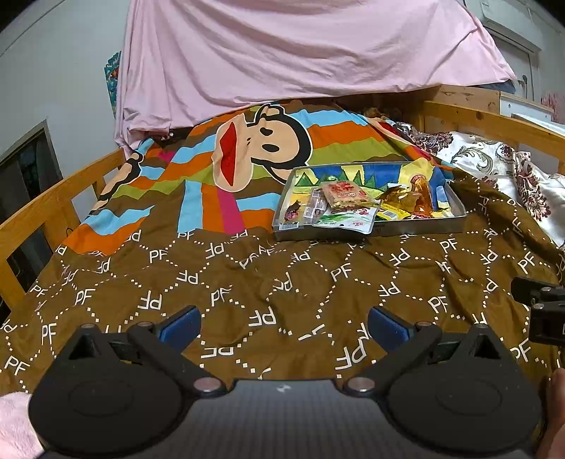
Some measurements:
- farther from camera (the spot at (119, 283) vs the spot at (88, 183)): the spot at (88, 183)
- depth at the spot at (131, 91): 74.9 cm
- the spot at (224, 113) distance from viewpoint: 81.8 cm
- nearest pick (the spot at (163, 196), the spot at (332, 150)): the spot at (163, 196)
- the spot at (166, 92) camera range: 82.1 cm
